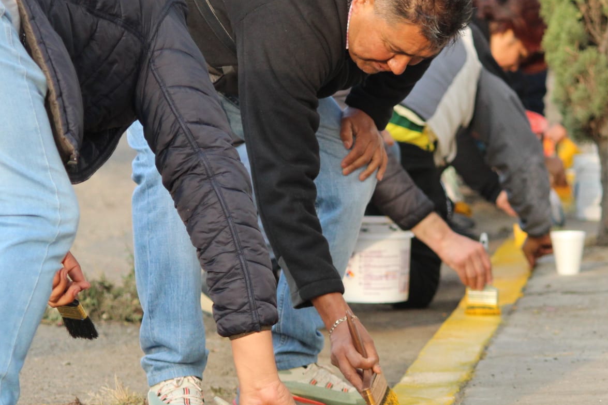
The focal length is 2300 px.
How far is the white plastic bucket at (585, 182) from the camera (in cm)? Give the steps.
Endpoints: (586, 152), (590, 221)
True size ≈ 39.0 cm
Size in pixels = √((590 - 586)² + (221 - 152)²) = 69 px
Depth = focal length × true size / size in pixels = 2300 × 39.0 / 69 = 1300.0 cm
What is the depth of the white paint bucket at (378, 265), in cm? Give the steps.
Endpoints: (378, 216), (378, 303)
True size ≈ 32.1 cm
Size in pixels = 303 - 216 = 87 px
Depth = focal length × true size / size in pixels = 2300 × 32.1 / 87 = 848.6 cm
